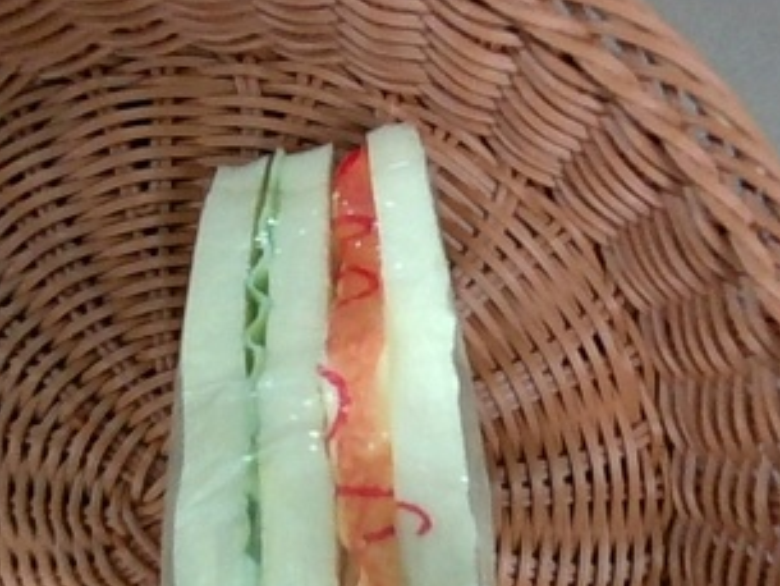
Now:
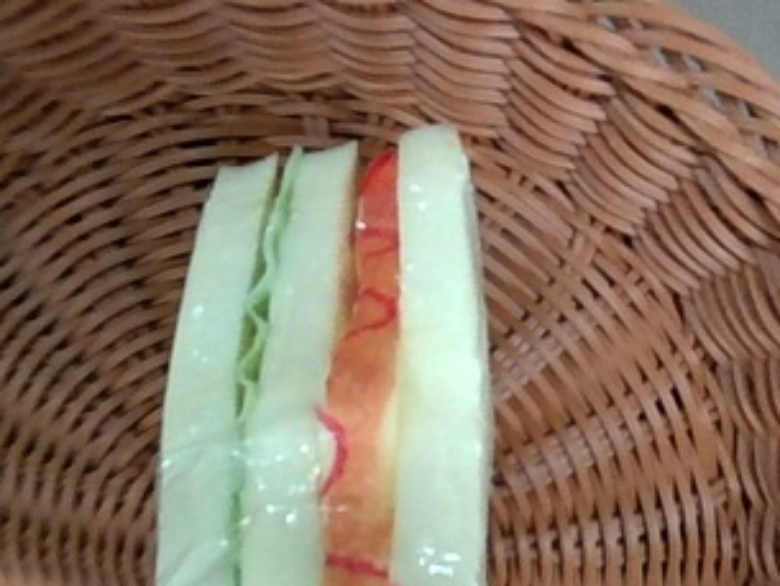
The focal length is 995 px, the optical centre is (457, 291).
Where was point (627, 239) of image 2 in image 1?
[548, 190]
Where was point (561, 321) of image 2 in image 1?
[485, 270]
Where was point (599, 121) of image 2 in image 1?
[511, 73]
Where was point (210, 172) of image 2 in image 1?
[145, 134]
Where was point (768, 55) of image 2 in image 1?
[683, 13]
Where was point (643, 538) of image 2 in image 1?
[568, 479]
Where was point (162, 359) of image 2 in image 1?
[103, 313]
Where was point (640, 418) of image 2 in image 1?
[563, 363]
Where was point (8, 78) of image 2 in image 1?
out of view
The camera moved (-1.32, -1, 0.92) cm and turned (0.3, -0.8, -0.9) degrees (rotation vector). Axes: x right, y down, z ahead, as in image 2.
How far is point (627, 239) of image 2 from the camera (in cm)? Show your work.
Match in image 1: (548, 190)
Lens distortion: small
With the camera's turn undone = (548, 190) rotated by (-0.3, 0.8, 0.9) degrees = (564, 197)
Disparity in x = 564 - 627 = -63 px
Pixels from centre = 564 - 457 = 107 px
Depth = (focal length * move right - pixels from centre * move ahead) / disparity = (995 * (-1.32) - 107 * 0.92) / (-63) = (-1313.4 - 98.44) / (-63) = -1411.84 / (-63) = 22.4 cm
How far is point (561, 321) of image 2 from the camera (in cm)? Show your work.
Match in image 1: (485, 270)
Lens distortion: small
With the camera's turn undone = (485, 270) rotated by (-0.3, 0.8, 0.9) degrees = (499, 276)
Disparity in x = 499 - 561 = -62 px
Pixels from centre = 499 - 457 = 42 px
Depth = (focal length * move right - pixels from centre * move ahead) / disparity = (995 * (-1.32) - 42 * 0.92) / (-62) = (-1313.4 - 38.64) / (-62) = -1352.04 / (-62) = 21.8 cm
